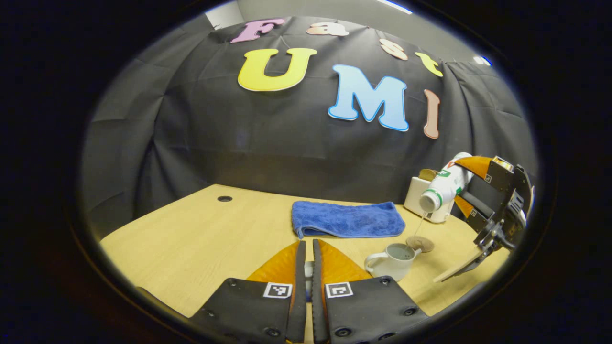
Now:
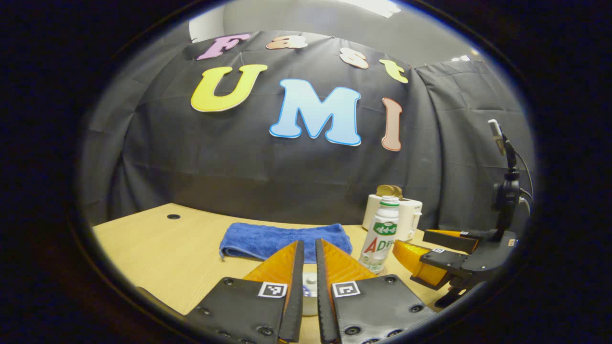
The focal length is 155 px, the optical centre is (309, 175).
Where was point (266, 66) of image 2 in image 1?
[314, 50]
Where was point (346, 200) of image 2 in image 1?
[392, 181]
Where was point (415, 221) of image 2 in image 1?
[451, 204]
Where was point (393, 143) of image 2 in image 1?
[432, 131]
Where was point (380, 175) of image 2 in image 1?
[421, 159]
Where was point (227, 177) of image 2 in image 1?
[284, 157]
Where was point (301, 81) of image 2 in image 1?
[352, 67]
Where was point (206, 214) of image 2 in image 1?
[259, 193]
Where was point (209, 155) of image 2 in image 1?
[263, 134]
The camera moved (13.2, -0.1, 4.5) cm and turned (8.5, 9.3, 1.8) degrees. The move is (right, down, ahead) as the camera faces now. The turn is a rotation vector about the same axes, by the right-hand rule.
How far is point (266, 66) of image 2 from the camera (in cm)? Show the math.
Match in image 1: (314, 50)
Lens distortion: too large to triangulate
Estimated depth ≈ 57.6 cm
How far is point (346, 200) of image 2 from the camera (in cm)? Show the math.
Match in image 1: (392, 181)
Lens distortion: too large to triangulate
Estimated depth ≈ 68.9 cm
